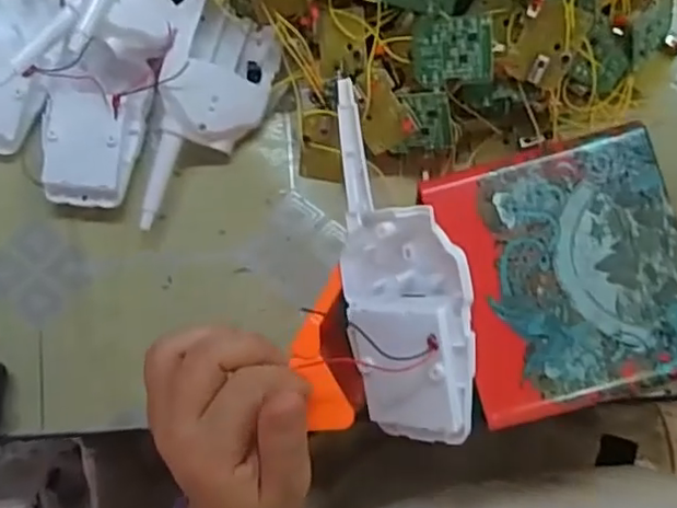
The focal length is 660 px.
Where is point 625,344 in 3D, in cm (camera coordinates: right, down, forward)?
(12.8, 4.0, 29.6)

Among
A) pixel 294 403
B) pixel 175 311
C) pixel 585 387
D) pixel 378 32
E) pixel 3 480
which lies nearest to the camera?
pixel 294 403

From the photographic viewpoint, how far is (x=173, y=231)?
0.417m

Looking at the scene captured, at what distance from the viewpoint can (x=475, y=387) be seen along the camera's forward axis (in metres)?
0.300

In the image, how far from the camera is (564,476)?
40.6 centimetres

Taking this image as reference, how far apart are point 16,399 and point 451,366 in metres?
0.280

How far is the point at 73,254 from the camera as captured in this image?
1.378 ft

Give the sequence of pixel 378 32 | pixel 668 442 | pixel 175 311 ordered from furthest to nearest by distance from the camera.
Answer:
pixel 668 442 > pixel 175 311 > pixel 378 32

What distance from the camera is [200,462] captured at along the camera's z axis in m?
0.283

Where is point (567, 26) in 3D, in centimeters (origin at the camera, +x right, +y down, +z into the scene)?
(11.7, -11.6, 34.0)

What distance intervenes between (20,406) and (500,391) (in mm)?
296

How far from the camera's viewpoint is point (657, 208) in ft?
0.984

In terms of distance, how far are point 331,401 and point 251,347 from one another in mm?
52

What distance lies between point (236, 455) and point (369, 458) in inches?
9.05

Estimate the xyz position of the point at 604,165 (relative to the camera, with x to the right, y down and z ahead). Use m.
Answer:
(0.122, -0.040, 0.305)

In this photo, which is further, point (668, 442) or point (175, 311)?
point (668, 442)

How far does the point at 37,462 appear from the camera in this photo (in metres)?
0.659

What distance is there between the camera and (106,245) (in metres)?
0.417

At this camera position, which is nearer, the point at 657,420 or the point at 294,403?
the point at 294,403

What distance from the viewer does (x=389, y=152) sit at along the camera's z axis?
0.395 meters

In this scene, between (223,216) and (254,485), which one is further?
(223,216)

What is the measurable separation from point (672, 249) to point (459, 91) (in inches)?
5.50

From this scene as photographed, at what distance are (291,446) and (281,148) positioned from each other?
20.0 centimetres
